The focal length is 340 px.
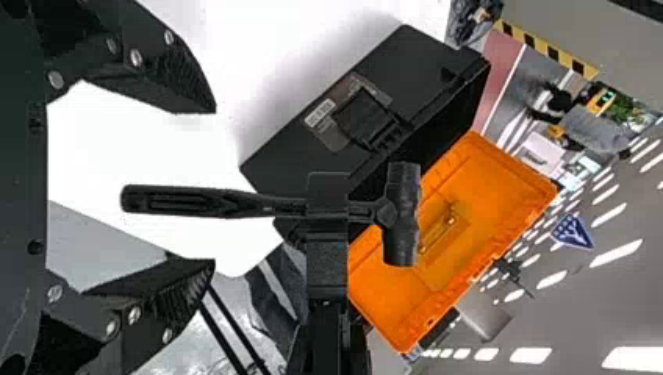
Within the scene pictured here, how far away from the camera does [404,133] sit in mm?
429

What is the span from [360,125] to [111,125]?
0.27 m

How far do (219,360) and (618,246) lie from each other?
20.545 feet

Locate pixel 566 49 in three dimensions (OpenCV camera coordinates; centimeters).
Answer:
(155.8, -91.0, 222.6)

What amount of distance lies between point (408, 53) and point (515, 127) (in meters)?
6.44

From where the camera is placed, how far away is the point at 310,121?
470mm

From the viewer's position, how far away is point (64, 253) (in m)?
1.36

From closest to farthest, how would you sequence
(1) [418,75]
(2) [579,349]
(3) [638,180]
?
(1) [418,75] < (2) [579,349] < (3) [638,180]

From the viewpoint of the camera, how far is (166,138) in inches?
14.31

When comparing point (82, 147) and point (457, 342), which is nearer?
point (82, 147)

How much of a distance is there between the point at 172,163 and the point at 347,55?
27.2cm

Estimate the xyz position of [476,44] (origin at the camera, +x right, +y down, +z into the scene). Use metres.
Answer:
(1.128, -1.109, 2.633)

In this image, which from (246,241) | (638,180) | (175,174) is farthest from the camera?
(638,180)

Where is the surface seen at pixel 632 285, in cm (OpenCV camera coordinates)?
(381.6, 126.1, 426.5)

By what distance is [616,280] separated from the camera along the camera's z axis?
466.9 centimetres

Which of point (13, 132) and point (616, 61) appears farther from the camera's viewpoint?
point (616, 61)

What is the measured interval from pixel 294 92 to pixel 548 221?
10589 mm

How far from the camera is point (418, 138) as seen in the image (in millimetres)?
600

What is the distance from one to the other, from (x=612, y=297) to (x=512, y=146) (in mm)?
3723

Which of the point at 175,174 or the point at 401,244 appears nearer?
the point at 401,244

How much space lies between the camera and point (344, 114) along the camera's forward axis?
44.9cm

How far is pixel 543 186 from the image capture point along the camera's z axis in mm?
548

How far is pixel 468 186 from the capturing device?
0.60m
